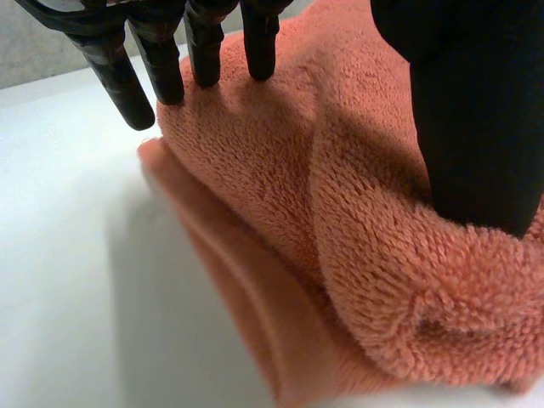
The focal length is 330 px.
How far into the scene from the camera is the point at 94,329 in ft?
0.675

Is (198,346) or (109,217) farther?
(109,217)

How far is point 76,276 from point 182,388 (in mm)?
114

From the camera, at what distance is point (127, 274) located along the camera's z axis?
233 millimetres

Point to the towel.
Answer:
(341, 213)

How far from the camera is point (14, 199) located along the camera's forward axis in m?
0.288

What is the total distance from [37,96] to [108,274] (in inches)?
14.41

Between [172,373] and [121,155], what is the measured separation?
8.97 inches

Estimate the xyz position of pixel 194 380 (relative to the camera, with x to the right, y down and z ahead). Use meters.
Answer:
(-0.044, 0.096, 0.184)

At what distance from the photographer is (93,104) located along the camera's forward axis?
0.411 meters

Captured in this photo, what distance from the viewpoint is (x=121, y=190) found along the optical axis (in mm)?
296

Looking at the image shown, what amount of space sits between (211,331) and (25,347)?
11.2 centimetres

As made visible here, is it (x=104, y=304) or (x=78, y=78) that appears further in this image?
(x=78, y=78)

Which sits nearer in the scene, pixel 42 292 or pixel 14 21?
pixel 42 292

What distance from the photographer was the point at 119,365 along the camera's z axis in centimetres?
19.1

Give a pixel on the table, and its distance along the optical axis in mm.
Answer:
[68, 254], 246 mm

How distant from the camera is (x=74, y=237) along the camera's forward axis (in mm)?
258

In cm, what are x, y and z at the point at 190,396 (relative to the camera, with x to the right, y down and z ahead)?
(-4.4, 10.2, 17.8)

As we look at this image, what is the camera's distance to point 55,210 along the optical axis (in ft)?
0.918
